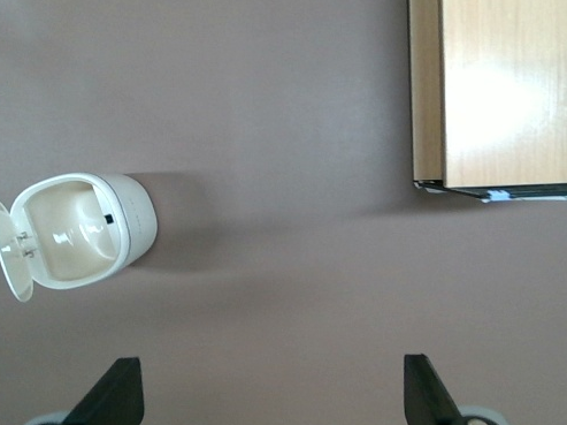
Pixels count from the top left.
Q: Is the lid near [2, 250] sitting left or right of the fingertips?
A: left
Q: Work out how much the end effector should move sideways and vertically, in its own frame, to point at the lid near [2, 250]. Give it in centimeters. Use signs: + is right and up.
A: [-30, -4]
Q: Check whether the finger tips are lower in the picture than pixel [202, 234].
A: yes
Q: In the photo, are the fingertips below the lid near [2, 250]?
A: yes
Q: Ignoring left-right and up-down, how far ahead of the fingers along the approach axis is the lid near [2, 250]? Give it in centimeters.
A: 29
